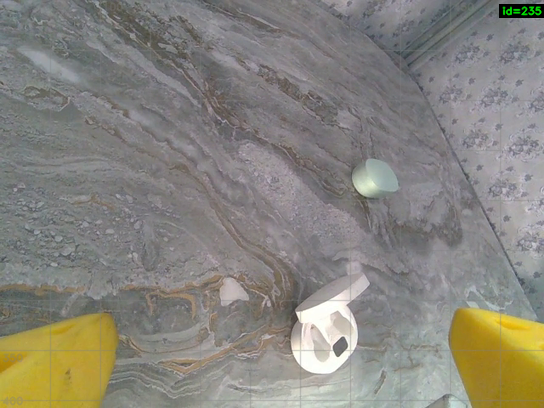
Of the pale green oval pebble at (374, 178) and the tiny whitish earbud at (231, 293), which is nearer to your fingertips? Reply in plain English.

Looking at the pale green oval pebble at (374, 178) and the tiny whitish earbud at (231, 293), the one closer to the robot's fingers is the tiny whitish earbud.

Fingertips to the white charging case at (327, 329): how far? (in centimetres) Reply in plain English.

From the end effector fingertips to the white charging case at (327, 329) it is 14.8 cm.

